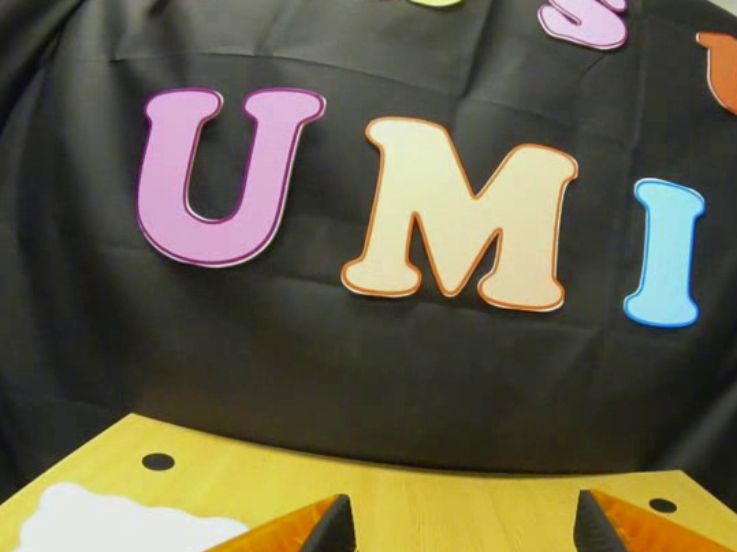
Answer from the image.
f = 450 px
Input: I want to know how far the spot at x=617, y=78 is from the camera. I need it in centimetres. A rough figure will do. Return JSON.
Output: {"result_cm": 64}
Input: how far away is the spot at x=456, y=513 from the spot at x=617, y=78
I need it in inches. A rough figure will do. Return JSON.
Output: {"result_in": 37}
